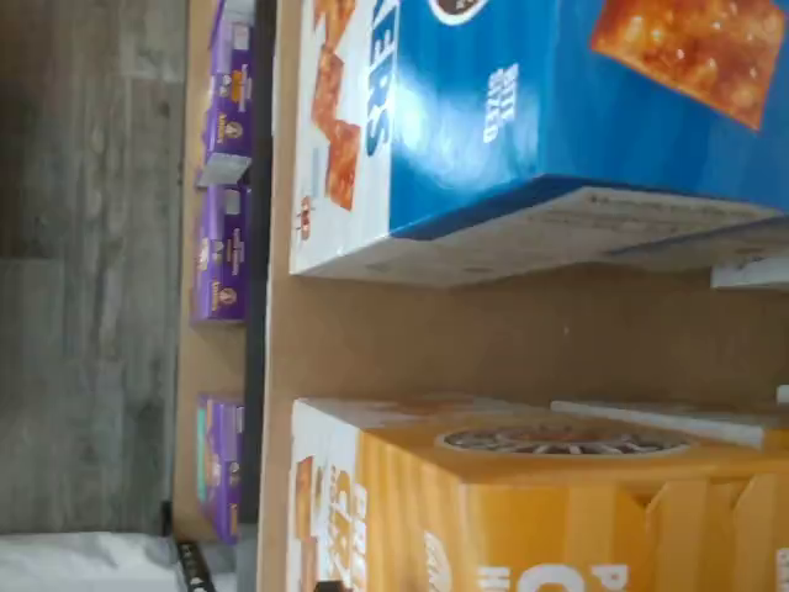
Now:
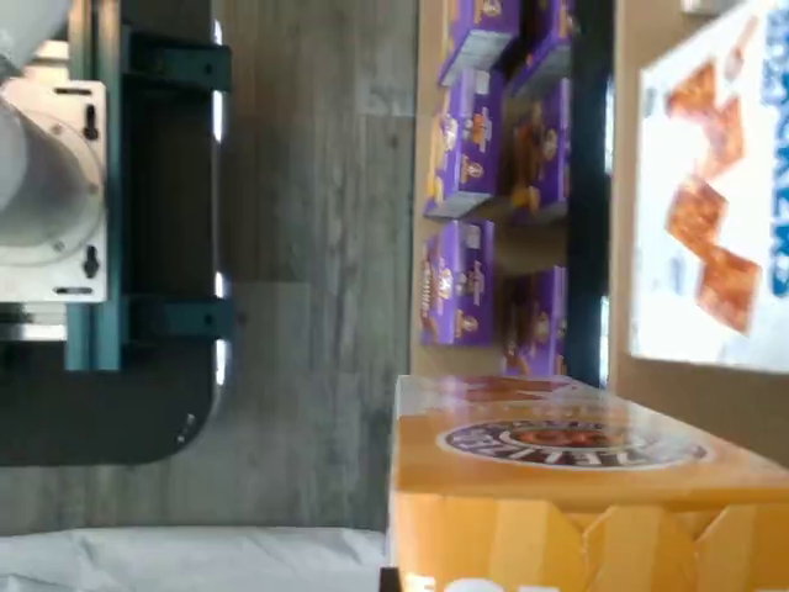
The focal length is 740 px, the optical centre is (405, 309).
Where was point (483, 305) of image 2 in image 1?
[242, 275]
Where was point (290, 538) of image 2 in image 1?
[34, 547]
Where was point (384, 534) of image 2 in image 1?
[148, 537]
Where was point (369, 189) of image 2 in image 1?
[135, 158]
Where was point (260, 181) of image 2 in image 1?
[4, 144]
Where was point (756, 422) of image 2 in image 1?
[432, 348]
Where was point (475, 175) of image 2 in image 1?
[233, 136]
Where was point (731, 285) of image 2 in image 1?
[344, 159]
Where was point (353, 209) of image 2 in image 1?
[116, 179]
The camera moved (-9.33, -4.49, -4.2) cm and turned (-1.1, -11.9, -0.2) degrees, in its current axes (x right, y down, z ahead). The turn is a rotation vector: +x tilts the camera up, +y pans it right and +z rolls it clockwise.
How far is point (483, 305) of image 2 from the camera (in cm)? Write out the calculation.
Match in image 1: (242, 275)
Lens distortion: small
Without the rotation = (242, 275) rotated by (1.1, 11.9, 0.2) degrees = (398, 261)
Parallax in x = 398 - 483 = -85 px
Pixels from centre = 398 - 405 = -7 px
Depth = (focal length · move right - pixels from centre · move ahead) / parallax = (740 · (-9.33) - (-7) · (-4.2)) / (-85) = (-6904.2 - 29.4) / (-85) = -6933.6 / (-85) = 81.6 cm
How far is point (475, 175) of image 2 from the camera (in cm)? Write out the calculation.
Match in image 1: (233, 136)
Lens distortion: small
Without the rotation = (233, 136) rotated by (1.1, 11.9, 0.2) degrees = (390, 125)
Parallax in x = 390 - 475 = -85 px
Pixels from centre = 390 - 405 = -15 px
Depth = (focal length · move right - pixels from centre · move ahead) / parallax = (740 · (-9.33) - (-15) · (-4.2)) / (-85) = (-6904.2 - 63) / (-85) = -6967.2 / (-85) = 82.0 cm
